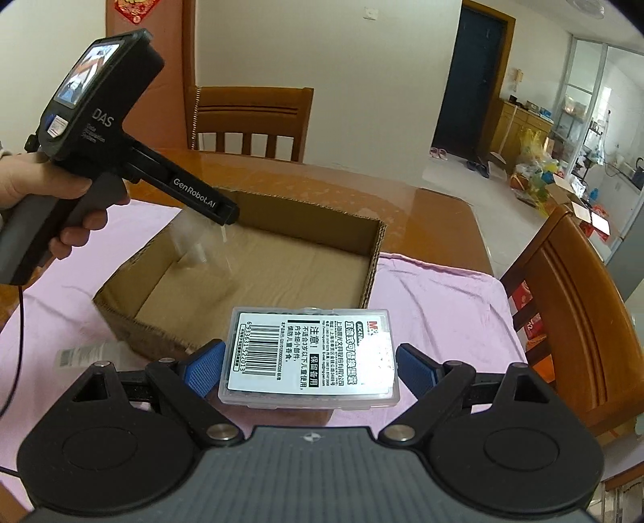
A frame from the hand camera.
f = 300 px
1. How far away from the viewer does pixel (302,391) sit? Reply in plain English.
I'd say 11.8 cm.
2. How far away from the viewer does pixel (439,323) sit? Reply in plain English.
I'd say 35.2 cm.
3. How far away from the viewer does pixel (490,139) sit? Reply in plain English.
I'd say 289.2 cm.
4. How far away from the viewer does pixel (236,67) sit? Reply in plain English.
I'd say 169.3 cm.
5. How far away from the viewer does pixel (150,268) sit? Reply in plain English.
I'd say 32.0 cm.
6. How far away from the viewer does pixel (253,46) sit? Reply in plain English.
I'd say 156.4 cm.
7. How far does pixel (326,399) lie from the point of view of this shot? Reply in plain English.
About 11.6 cm from the camera.
8. how far pixel (439,323) from pixel (302,391)
Reply in plain English.
About 28.5 cm.
